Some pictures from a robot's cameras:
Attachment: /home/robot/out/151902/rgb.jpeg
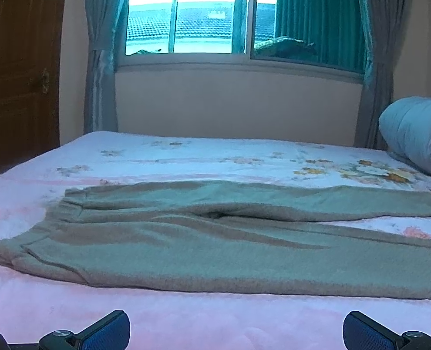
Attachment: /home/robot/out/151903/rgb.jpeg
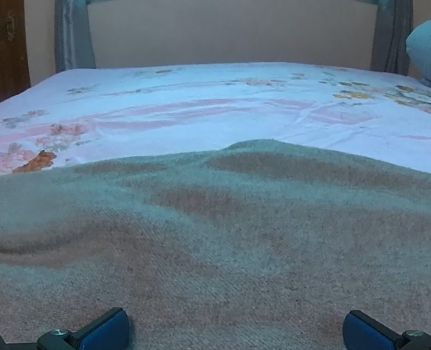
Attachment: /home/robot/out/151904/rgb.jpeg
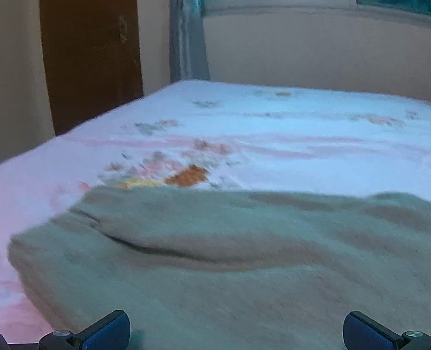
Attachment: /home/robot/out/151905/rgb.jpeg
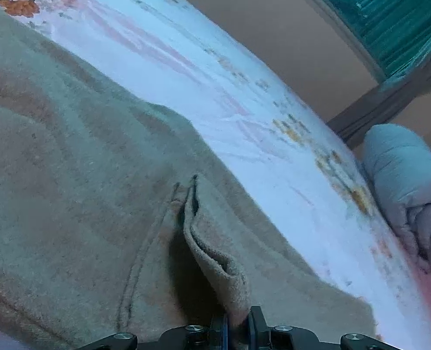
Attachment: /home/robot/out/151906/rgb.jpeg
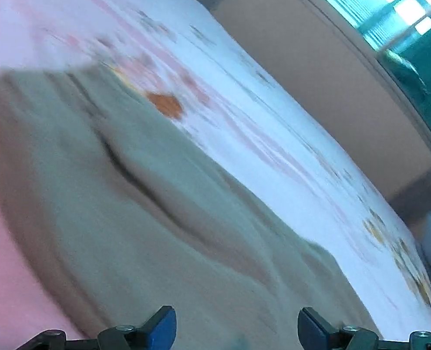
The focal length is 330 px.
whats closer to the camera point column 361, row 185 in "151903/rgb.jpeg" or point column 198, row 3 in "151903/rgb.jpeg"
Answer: point column 361, row 185 in "151903/rgb.jpeg"
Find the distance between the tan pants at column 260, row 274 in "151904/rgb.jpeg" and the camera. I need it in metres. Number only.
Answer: 0.21
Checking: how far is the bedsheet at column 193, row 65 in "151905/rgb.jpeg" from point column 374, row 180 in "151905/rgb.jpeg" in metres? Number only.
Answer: 0.89
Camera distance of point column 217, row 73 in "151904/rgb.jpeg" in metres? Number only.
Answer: 1.75
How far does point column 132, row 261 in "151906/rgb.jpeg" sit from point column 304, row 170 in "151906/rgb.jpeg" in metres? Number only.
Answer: 0.48
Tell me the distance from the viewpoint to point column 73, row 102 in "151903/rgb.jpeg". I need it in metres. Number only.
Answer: 0.64
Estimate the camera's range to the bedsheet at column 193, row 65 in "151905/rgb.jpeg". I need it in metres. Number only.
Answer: 0.57
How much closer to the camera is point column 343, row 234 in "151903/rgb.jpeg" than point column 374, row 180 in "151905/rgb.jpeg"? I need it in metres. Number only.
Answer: 0.97
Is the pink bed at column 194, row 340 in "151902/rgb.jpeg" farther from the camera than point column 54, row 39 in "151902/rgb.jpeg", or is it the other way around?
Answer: point column 54, row 39 in "151902/rgb.jpeg"
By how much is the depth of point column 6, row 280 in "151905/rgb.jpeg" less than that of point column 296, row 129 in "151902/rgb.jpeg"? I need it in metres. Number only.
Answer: 1.85
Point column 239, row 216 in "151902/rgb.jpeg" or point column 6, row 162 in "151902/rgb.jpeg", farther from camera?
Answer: point column 6, row 162 in "151902/rgb.jpeg"
